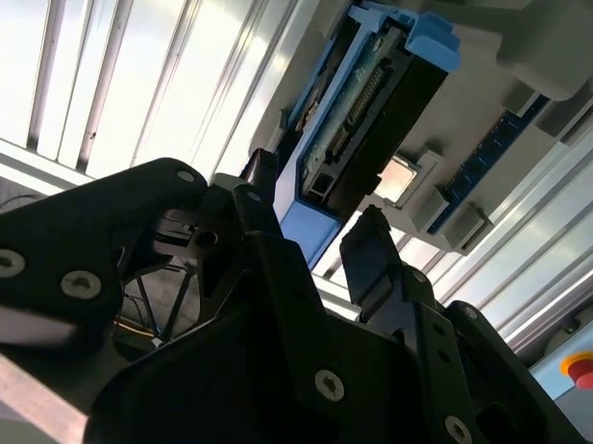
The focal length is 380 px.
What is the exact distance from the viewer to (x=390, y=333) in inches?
3.85

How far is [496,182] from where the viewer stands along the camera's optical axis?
31.1 centimetres

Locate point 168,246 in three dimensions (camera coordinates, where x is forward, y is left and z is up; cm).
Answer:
(9.9, 3.3, -0.6)

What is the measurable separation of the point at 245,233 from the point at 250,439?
0.05 metres

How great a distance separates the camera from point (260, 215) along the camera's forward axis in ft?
0.35

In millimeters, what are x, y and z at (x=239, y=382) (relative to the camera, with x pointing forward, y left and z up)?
(65, 10, -28)

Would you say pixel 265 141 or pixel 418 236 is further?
pixel 418 236

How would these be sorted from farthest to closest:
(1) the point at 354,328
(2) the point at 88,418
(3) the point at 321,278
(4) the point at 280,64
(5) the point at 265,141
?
(3) the point at 321,278
(5) the point at 265,141
(4) the point at 280,64
(1) the point at 354,328
(2) the point at 88,418

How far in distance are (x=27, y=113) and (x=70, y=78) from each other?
0.164 feet

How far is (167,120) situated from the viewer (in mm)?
294

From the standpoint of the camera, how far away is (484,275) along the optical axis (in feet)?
1.22

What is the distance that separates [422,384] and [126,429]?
0.06m

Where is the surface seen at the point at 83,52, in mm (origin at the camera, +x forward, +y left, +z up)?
(267, 153, 121)

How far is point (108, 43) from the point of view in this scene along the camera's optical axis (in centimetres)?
26.4

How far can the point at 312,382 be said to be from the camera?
63mm

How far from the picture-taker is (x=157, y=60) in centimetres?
27.0

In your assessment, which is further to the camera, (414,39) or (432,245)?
(432,245)

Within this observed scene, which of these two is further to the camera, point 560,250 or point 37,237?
point 560,250

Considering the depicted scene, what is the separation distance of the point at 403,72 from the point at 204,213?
0.08m

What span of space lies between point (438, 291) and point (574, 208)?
139 millimetres

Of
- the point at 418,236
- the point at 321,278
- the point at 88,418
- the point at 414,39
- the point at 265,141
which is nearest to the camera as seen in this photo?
the point at 88,418

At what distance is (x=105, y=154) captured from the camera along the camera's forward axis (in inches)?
12.16

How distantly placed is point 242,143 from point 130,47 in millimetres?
104
